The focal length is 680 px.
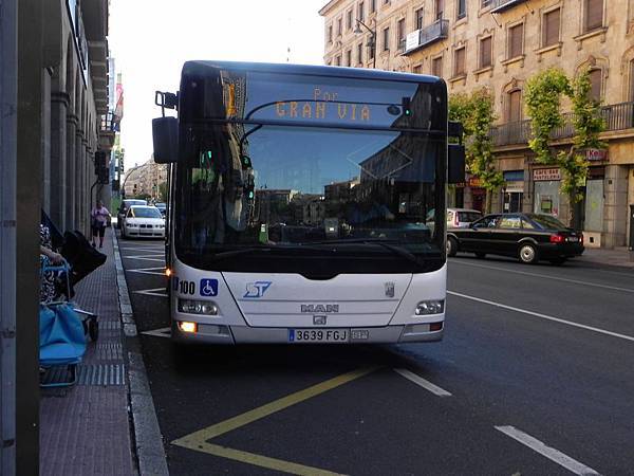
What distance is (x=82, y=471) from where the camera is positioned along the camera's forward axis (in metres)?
3.92

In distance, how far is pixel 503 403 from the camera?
18.6 feet

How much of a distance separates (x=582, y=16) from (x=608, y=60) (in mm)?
2862

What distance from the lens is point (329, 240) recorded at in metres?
6.15

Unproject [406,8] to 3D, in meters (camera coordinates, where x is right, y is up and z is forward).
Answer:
(6.17, 15.81, 47.06)

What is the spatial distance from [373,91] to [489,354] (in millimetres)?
3216

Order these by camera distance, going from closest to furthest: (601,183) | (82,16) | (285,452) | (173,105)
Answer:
(285,452) → (173,105) → (82,16) → (601,183)

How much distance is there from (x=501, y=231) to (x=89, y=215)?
16.8 metres

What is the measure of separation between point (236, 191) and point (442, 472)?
2.97 m

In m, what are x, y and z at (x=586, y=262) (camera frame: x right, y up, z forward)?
(8.73, -0.80, 22.02)

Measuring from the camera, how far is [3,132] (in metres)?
2.82

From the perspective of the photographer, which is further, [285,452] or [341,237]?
[341,237]

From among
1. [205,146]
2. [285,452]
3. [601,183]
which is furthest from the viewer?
[601,183]

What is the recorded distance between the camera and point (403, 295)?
247 inches

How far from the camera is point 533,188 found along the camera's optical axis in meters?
33.0

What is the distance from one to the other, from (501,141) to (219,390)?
31.5 m

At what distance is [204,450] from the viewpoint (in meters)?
4.49

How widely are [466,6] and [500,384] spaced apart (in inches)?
1449

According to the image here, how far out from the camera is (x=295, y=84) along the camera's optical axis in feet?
20.2

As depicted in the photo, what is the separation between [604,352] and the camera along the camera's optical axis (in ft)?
25.4

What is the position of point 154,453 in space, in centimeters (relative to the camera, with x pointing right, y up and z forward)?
(-103, -136, 431)

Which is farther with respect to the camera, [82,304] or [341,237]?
[82,304]

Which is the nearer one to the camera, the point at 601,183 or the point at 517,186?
the point at 601,183
